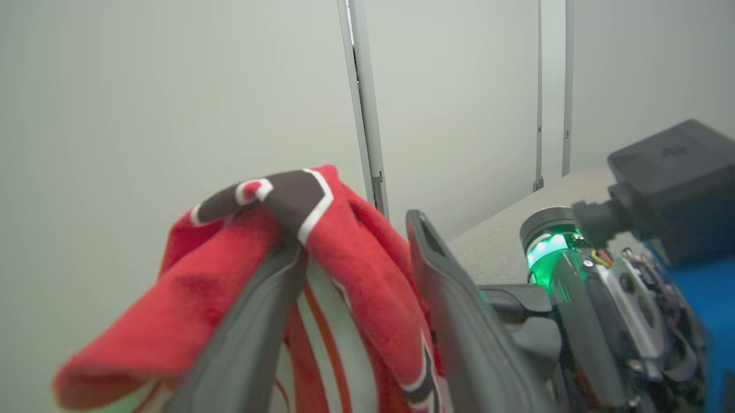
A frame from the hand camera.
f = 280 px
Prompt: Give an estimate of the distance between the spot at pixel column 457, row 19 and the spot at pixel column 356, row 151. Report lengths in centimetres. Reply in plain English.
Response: Estimated: 59.0 centimetres.

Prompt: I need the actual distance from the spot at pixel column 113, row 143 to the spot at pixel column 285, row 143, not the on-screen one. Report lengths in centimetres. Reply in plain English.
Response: I get 30.4 centimetres.

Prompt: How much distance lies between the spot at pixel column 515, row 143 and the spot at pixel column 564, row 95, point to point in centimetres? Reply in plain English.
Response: The distance is about 30.2 centimetres.

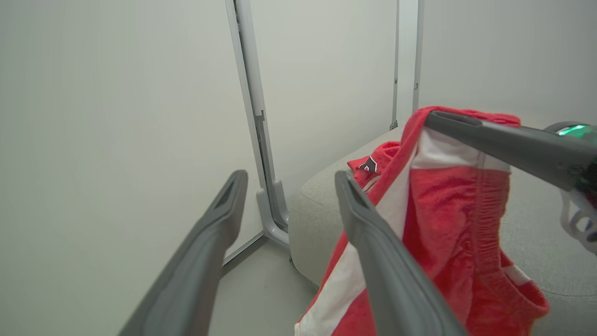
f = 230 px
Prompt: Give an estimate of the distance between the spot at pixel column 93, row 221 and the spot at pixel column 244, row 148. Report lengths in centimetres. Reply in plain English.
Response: Estimated: 40.5 centimetres.

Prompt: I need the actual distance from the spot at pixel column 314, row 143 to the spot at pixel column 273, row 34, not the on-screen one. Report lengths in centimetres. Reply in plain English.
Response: I get 44.4 centimetres.

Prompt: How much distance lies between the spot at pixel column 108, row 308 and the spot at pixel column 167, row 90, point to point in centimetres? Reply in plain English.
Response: The distance is about 53.4 centimetres.

